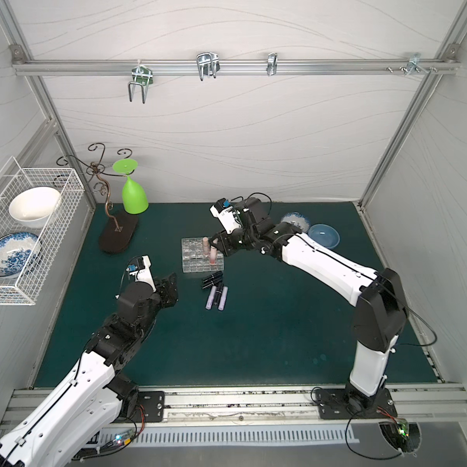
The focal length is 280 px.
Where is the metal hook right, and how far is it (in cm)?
(413, 62), 78.8 cm
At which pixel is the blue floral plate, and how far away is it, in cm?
(8, 254), 65.6 cm
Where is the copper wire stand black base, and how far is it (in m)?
(115, 235), 1.111 m
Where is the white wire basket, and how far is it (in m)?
(2, 250), 0.648 m
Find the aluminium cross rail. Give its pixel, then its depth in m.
(443, 64), 0.809 m
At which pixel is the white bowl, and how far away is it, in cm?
(33, 211), 74.7 cm
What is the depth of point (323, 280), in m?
0.562
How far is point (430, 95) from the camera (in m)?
0.898
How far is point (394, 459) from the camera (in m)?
0.679
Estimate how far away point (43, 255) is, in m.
0.636
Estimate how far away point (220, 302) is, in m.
0.929
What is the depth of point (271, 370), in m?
0.812
